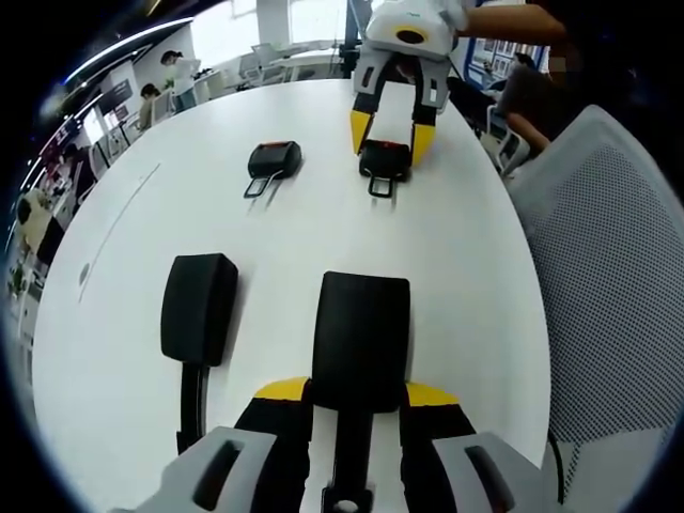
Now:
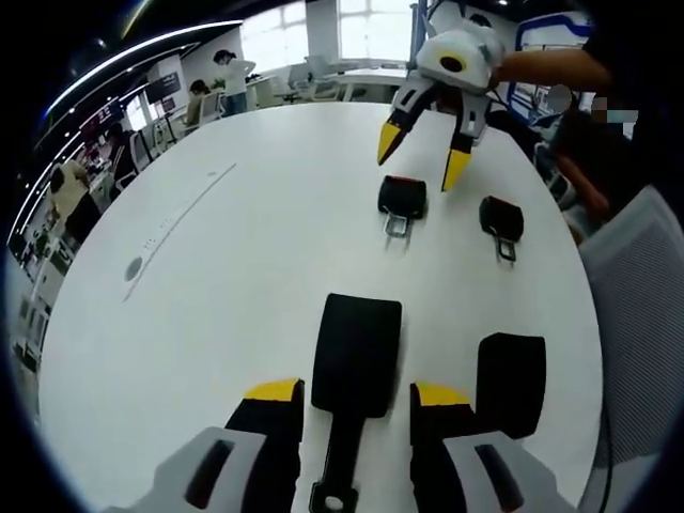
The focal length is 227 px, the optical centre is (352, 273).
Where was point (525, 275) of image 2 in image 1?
[411, 211]
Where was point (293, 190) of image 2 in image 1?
[193, 175]
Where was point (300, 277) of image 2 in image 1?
[180, 246]
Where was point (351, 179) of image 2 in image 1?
[241, 153]
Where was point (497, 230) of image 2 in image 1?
[374, 169]
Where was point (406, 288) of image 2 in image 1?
[258, 239]
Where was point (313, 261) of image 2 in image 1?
[191, 231]
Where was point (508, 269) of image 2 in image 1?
[386, 207]
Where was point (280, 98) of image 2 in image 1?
[232, 89]
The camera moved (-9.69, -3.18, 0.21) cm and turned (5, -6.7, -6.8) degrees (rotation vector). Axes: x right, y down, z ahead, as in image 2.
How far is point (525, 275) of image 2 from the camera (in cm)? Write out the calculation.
Same point in image 1: (411, 211)
Lens distortion: too large to triangulate
Estimated depth ~ 18.2 cm
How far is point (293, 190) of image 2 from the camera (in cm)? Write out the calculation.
Same point in image 1: (193, 175)
Lens distortion: too large to triangulate
Estimated depth ~ 26.0 cm
